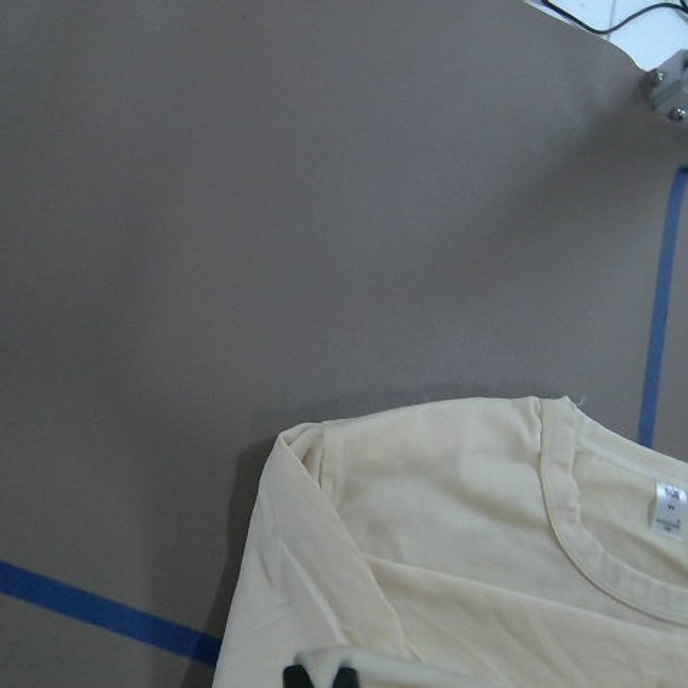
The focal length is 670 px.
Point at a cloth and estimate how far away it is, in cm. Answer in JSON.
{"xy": [472, 538], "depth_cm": 30.3}
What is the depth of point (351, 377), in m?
0.308
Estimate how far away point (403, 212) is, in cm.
34.2
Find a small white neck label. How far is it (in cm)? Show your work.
Position in the image: (670, 515)
Opposite edges: (667, 535), (673, 485)
Size in pixels = √((673 − 667)² + (535 − 485)²) = 50 px
True size ≈ 2.6 cm
Depth = focal length × true size ÷ size in pixels = 670 × 2.6 ÷ 50 = 34.8 cm
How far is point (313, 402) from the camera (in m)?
0.299
